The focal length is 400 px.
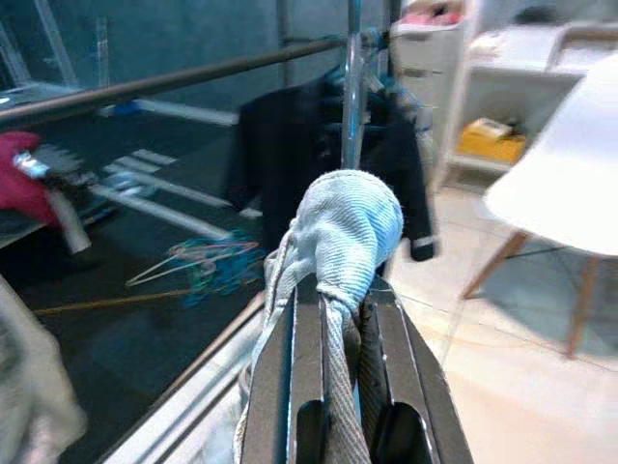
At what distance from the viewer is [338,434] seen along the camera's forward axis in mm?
69

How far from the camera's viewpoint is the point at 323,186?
0.11 meters

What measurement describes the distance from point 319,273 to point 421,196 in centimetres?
78.2

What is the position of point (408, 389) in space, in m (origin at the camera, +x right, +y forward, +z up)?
(0.017, 0.068, -0.028)

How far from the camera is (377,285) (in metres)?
0.09

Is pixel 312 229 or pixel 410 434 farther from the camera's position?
pixel 312 229

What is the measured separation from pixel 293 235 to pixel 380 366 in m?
0.05

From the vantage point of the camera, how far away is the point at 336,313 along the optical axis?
81 mm

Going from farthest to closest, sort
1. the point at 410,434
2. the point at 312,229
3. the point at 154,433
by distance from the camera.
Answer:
the point at 154,433
the point at 312,229
the point at 410,434

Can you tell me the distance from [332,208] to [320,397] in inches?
1.95

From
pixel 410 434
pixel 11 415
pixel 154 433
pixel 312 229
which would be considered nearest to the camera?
pixel 410 434

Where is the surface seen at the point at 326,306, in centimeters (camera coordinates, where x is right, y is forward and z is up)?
(0.3, 8.2, -1.6)

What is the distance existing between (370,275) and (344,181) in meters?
0.03

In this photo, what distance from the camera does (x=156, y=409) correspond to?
0.97 meters

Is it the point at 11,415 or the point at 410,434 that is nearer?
the point at 410,434

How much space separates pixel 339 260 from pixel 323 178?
0.03 m

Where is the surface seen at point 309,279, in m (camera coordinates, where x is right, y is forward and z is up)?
(0.000, 0.089, -0.011)

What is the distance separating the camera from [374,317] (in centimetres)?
8.2

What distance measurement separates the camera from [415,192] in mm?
822

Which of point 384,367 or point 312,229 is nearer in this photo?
point 384,367

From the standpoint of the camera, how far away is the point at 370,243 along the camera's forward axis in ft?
0.31

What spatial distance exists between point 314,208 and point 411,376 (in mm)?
52

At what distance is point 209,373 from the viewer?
3.482 ft
